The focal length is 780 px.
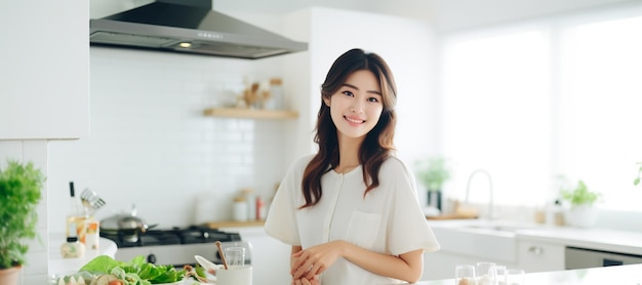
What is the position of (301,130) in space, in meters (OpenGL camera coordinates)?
(-0.14, 0.08, -5.62)

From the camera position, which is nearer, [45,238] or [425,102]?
[45,238]

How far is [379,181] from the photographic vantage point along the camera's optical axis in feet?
8.93

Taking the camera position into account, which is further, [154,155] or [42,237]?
[154,155]

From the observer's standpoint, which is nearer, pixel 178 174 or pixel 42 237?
pixel 42 237

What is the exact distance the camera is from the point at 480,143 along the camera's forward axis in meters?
5.90

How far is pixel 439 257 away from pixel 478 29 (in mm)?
1776

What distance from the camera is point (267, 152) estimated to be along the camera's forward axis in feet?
19.1

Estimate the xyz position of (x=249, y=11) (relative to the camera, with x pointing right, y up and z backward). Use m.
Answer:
(-0.52, 0.95, -5.66)

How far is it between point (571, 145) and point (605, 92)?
42cm

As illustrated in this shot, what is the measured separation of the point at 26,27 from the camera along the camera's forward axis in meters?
2.36

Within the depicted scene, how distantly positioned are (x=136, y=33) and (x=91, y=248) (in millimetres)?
1136

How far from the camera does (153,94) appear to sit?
533cm

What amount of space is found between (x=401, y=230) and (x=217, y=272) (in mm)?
664

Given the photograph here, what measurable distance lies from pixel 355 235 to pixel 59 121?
104 cm

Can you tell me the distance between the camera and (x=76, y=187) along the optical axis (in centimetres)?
504

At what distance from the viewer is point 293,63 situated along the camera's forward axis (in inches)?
223

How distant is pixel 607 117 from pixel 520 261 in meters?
1.16

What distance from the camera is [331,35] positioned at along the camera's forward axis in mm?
5488

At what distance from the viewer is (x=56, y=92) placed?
2.40 meters

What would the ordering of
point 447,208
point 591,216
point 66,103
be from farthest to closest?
point 447,208
point 591,216
point 66,103

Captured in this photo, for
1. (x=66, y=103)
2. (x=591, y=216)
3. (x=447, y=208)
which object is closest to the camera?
(x=66, y=103)

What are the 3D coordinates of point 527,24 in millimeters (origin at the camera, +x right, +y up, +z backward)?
(1445, 828, -5465)
